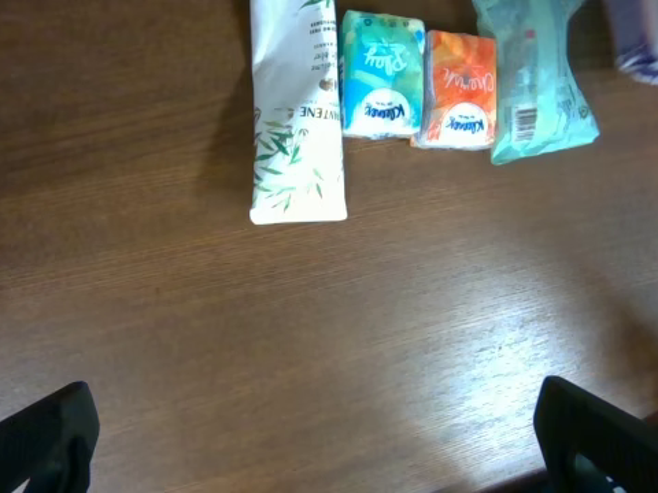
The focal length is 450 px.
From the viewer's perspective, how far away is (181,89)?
0.929 ft

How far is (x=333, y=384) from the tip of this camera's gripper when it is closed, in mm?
241

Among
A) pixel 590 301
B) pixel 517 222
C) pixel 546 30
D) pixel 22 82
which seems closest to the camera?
pixel 22 82

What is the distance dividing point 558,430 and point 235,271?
0.241m

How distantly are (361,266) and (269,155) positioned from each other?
10.8 cm

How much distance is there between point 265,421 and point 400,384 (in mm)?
105

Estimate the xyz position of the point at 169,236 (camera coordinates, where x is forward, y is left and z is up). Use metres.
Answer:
(0.290, 0.105, 0.007)

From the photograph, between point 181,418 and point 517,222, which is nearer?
point 181,418

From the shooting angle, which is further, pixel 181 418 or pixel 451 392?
pixel 451 392

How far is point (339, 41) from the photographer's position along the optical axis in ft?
0.925

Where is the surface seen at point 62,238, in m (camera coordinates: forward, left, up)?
(0.274, 0.167, 0.005)

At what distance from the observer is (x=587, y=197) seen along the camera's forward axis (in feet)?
1.193

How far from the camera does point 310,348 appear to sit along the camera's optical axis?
1.051ft

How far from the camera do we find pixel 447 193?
1.096 ft

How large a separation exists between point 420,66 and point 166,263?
0.209 m

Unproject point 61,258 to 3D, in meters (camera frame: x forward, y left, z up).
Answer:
(0.275, 0.169, -0.007)

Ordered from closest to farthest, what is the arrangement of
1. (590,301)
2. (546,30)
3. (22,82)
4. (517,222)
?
(22,82) < (546,30) < (517,222) < (590,301)

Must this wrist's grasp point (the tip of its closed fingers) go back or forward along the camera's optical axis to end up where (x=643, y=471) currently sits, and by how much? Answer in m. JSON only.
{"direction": "back", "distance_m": 0.029}

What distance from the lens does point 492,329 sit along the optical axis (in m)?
0.355

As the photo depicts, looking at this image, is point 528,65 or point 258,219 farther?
point 528,65

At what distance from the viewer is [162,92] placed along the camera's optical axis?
0.281 metres

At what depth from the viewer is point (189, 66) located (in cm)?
28.3

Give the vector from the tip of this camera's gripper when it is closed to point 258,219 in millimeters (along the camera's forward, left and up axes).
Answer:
(173, 40, 50)

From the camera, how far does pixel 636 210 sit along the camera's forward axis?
14.83 inches

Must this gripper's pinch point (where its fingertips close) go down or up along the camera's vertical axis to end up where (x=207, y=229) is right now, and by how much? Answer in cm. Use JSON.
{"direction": "up", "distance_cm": 4.5}

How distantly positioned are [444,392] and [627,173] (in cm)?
23.6

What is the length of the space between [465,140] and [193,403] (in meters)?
0.259
